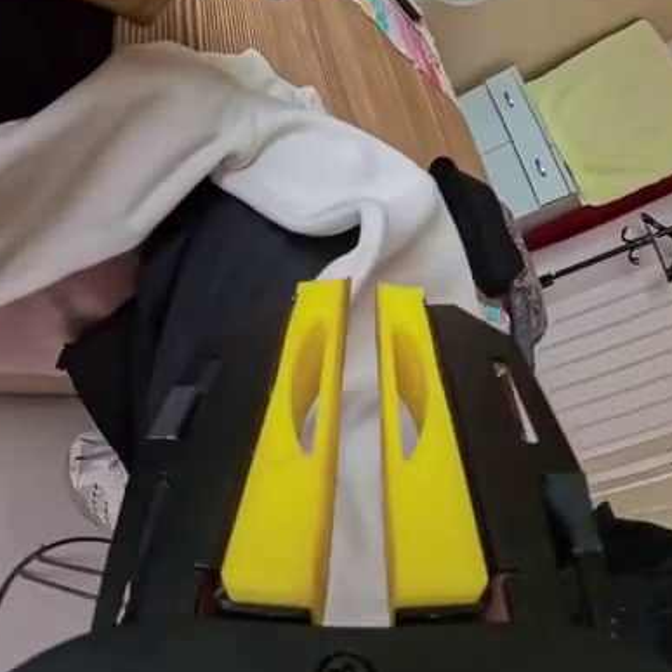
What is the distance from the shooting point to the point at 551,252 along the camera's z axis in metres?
4.74

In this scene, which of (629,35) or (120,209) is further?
(629,35)

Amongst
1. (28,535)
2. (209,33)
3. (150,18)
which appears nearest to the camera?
(150,18)

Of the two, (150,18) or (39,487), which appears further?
(39,487)

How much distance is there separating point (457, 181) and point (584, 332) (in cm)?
356.6

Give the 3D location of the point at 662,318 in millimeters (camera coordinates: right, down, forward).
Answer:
(3164, -124, 4101)

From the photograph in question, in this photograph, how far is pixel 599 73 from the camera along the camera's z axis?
3.63 meters

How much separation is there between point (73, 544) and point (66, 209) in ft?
4.46

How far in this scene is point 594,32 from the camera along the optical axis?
3.51 metres

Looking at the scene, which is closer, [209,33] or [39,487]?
[209,33]

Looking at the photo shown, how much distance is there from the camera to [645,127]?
3.54m

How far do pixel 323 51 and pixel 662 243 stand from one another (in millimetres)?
4105

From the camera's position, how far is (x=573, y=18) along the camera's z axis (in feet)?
11.01

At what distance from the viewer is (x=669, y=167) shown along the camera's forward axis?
3.50 meters

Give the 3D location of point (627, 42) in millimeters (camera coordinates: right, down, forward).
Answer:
(2632, -2641, 3434)

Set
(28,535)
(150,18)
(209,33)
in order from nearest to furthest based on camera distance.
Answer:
1. (150,18)
2. (209,33)
3. (28,535)

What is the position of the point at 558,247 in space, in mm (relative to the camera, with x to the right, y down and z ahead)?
(2304, -901, 4685)

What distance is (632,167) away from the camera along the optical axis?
367.7 cm

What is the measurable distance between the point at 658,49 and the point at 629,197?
56.35 inches

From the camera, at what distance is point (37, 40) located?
34.8 cm

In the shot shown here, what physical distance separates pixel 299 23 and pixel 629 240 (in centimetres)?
415.9

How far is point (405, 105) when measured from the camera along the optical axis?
71.32 inches

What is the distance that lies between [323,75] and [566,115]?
3.63 meters
